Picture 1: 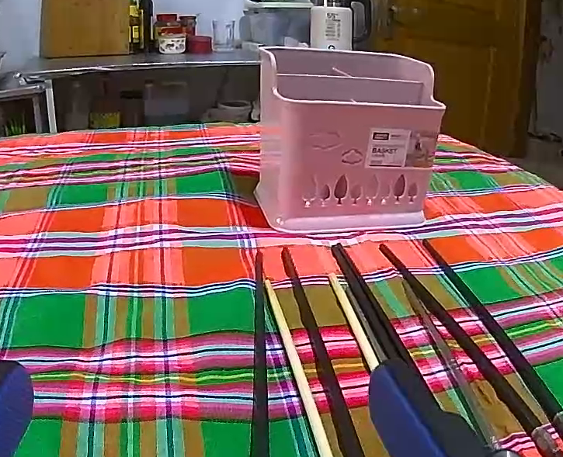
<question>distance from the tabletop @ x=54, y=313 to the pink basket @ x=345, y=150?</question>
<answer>about 24.7 cm</answer>
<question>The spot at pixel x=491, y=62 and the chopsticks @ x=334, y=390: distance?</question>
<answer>about 209.7 cm</answer>
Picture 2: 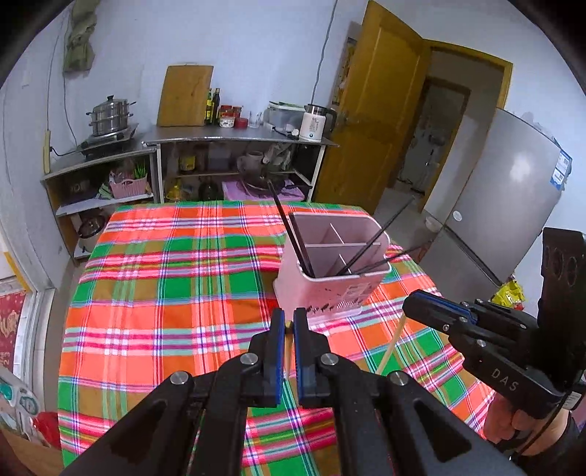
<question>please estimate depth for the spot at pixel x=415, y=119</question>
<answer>about 253.4 cm</answer>
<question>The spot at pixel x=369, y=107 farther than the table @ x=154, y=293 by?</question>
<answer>about 101.9 cm</answer>
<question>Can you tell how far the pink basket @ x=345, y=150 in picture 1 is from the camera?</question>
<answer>about 37.5 cm</answer>
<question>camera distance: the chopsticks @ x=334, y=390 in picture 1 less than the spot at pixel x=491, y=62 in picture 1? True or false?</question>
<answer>true</answer>
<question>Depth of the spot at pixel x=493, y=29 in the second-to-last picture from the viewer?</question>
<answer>about 184.5 cm</answer>
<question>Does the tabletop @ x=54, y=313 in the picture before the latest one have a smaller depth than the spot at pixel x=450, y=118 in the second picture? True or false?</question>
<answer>true</answer>
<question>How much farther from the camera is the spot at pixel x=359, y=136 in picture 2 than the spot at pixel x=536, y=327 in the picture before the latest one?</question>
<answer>120.2 cm</answer>
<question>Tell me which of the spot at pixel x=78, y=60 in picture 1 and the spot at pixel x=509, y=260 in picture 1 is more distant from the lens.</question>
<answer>the spot at pixel x=78, y=60 in picture 1</answer>
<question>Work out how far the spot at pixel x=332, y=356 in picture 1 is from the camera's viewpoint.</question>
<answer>about 25.9 cm</answer>
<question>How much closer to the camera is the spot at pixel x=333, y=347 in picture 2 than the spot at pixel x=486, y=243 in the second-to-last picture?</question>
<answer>7.6 cm</answer>
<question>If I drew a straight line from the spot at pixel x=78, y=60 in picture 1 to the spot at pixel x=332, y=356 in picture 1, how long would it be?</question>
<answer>about 146.2 cm</answer>
